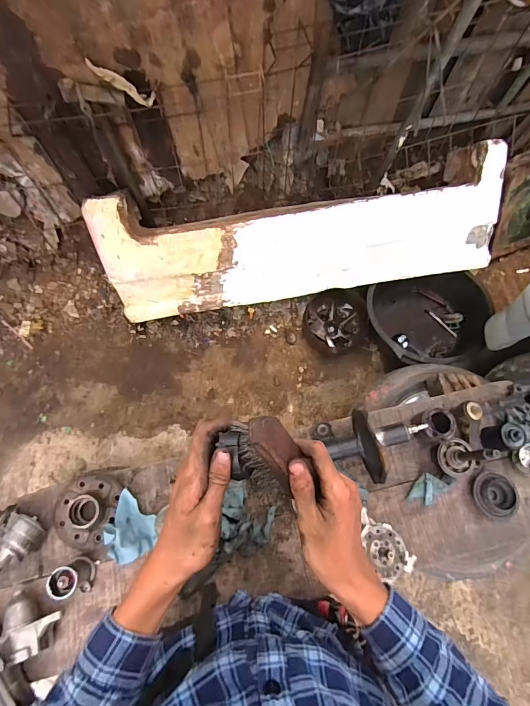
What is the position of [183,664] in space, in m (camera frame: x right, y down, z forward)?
(-0.082, 0.311, 0.385)

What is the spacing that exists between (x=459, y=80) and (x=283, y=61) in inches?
25.44

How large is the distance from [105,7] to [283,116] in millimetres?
581

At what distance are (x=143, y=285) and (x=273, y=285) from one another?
1.452 feet

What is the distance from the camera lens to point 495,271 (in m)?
1.620

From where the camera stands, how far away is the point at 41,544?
0.770 meters

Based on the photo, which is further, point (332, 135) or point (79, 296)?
point (79, 296)

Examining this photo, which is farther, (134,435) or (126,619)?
(134,435)

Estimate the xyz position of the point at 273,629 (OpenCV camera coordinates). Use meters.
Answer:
(0.009, 0.295, 0.411)

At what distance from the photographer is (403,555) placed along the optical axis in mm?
729

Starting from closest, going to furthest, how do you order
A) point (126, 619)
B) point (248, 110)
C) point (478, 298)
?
point (126, 619)
point (248, 110)
point (478, 298)

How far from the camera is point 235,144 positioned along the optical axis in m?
1.219

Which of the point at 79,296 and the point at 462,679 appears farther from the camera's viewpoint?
the point at 79,296

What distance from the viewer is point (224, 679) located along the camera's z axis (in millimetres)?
319

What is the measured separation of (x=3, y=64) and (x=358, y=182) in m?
1.167

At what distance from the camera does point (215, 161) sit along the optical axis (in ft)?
4.105

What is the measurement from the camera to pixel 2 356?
4.498ft

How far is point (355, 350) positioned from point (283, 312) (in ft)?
1.039

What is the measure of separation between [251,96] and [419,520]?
46.07 inches

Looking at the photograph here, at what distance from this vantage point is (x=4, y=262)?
1.373 m

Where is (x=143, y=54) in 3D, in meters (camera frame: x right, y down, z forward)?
(-0.279, -0.684, 0.882)

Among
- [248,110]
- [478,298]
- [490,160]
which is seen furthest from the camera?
[478,298]

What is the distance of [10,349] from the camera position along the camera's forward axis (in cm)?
138.6
